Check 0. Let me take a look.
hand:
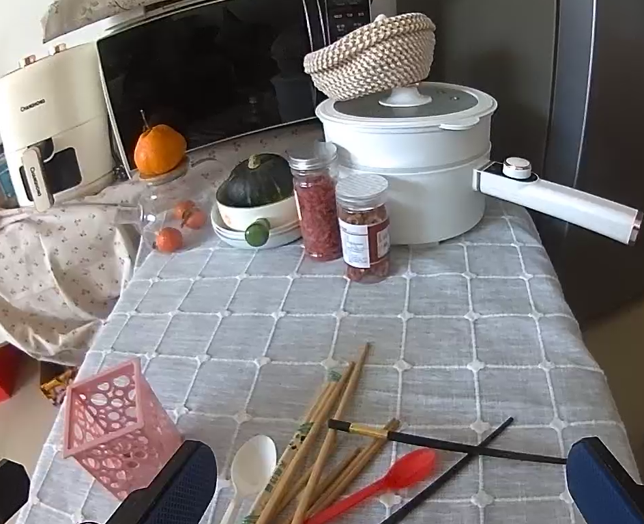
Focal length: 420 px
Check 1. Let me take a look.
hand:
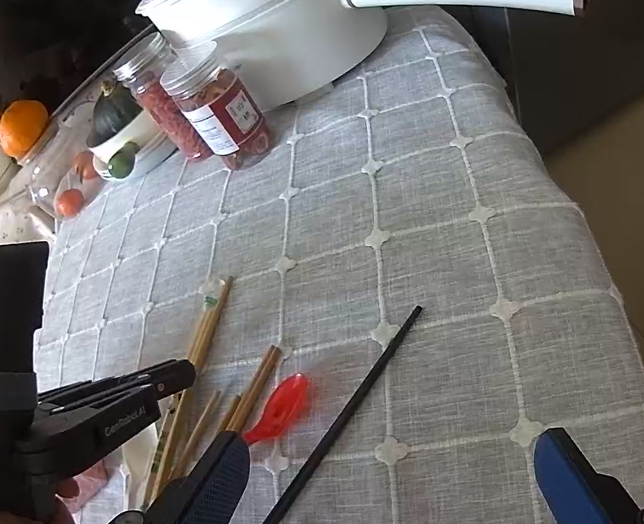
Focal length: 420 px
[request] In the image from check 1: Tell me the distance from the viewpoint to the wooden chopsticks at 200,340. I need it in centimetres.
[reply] About 30.1 centimetres.
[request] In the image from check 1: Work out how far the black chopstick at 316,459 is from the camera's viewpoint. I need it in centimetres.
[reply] About 21.7 centimetres.
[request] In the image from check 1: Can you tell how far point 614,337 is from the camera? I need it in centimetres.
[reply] About 18.0 centimetres.
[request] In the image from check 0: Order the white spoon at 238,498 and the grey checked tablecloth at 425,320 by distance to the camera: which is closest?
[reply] The white spoon.
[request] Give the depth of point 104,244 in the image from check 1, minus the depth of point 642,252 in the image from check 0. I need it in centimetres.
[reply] -21.7 centimetres.
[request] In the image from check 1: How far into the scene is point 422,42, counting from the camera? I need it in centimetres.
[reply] About 39.2 centimetres.
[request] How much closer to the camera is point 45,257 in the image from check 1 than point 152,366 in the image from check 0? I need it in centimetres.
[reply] 28.7 centimetres.
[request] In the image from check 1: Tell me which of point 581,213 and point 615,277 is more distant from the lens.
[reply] Point 615,277.
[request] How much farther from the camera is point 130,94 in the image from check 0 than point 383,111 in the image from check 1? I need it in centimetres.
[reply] 24.0 centimetres.
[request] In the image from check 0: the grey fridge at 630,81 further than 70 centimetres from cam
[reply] No.
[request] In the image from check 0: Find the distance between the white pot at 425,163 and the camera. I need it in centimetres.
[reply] About 46.5 centimetres.
